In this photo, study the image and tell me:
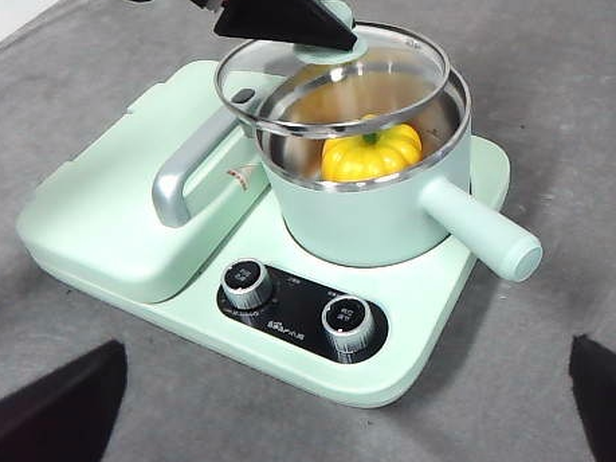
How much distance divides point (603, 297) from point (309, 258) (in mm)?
221

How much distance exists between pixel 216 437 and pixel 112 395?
13.35 inches

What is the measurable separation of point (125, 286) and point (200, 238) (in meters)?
0.063

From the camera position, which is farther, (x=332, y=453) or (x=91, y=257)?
(x=91, y=257)

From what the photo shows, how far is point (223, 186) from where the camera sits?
1.575ft

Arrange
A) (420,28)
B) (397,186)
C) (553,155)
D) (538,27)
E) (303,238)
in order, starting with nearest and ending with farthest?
(397,186) → (303,238) → (553,155) → (538,27) → (420,28)

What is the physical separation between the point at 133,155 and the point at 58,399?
0.451 m

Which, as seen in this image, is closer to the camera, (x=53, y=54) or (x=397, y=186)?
(x=397, y=186)

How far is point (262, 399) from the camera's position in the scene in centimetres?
45.0

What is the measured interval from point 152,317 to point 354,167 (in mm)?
189

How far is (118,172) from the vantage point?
0.516 meters

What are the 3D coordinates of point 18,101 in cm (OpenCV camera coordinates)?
(-37.2, -16.8, 80.5)

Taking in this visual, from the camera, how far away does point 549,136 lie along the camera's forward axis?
564 mm

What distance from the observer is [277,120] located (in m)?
0.407

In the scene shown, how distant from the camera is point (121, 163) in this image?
524 millimetres

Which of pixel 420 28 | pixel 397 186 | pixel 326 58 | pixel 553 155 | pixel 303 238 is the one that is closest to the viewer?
pixel 397 186

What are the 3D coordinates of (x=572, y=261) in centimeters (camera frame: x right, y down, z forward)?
(20.9, 2.4, 46.8)

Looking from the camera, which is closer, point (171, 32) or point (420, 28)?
point (420, 28)

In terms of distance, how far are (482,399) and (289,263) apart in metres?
0.167

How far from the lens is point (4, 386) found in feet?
1.668

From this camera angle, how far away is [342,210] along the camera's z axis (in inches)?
15.67

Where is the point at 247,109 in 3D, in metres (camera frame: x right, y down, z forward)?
(-0.041, -0.083, 0.414)

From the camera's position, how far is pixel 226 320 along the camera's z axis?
0.434 metres
